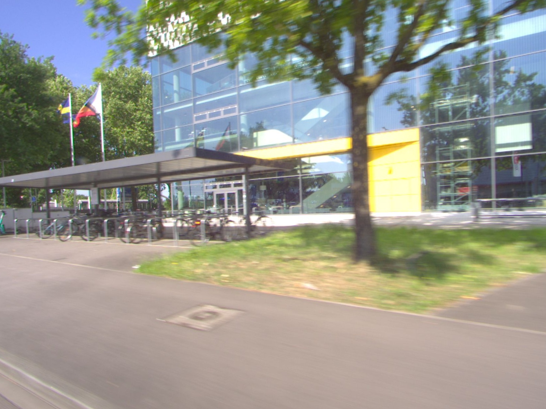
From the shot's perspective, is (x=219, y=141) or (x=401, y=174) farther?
(x=219, y=141)

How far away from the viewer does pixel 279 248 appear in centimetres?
874

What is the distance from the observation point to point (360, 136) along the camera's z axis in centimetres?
658

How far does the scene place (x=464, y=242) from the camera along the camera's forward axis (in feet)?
28.2

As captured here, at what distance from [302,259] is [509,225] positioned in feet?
26.8

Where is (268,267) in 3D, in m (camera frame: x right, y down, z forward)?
(-0.08, 1.26, 7.07)

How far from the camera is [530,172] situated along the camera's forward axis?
1763 cm

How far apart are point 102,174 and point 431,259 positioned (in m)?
11.9

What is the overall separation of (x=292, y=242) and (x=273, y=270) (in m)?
3.15

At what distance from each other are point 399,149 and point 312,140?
20.5 feet

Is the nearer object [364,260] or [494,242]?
[364,260]

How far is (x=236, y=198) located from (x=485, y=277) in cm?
2576

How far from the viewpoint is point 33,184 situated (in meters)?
16.7

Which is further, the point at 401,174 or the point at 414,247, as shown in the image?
the point at 401,174

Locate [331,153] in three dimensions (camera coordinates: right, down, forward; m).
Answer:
(4.33, -3.64, 25.01)

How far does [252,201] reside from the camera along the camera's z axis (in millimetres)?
12644

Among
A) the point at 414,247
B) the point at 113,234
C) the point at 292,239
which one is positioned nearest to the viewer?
the point at 414,247

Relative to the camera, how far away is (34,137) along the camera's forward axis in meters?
20.7

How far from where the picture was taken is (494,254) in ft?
23.1

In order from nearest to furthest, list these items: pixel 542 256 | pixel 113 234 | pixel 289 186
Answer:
pixel 542 256, pixel 113 234, pixel 289 186

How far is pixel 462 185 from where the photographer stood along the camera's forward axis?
1945cm

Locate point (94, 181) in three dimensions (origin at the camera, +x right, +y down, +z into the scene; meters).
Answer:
(-7.98, -0.98, 15.79)

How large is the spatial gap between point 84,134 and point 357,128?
146 feet
